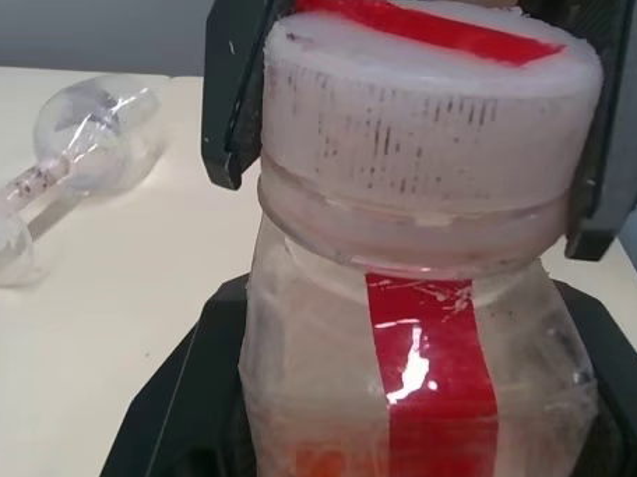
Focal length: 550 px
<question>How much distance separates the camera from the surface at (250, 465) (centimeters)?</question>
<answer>6.2</answer>
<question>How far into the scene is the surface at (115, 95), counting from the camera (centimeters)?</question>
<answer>37.1</answer>
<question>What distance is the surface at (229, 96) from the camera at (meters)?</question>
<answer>0.063</answer>
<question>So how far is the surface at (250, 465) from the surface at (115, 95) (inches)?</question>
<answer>14.0</answer>
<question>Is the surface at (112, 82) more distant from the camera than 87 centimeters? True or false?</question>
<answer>false</answer>
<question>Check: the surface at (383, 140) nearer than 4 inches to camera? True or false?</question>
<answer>true</answer>
